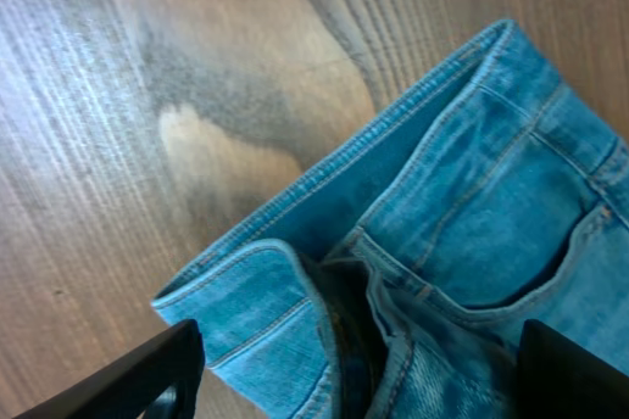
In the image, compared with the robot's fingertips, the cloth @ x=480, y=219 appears higher.
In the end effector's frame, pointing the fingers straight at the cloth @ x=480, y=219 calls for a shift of 5.8 cm to the right and 2.2 cm down.
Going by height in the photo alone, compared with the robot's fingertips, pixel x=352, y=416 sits lower.
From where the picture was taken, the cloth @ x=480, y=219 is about 19.4 cm away.
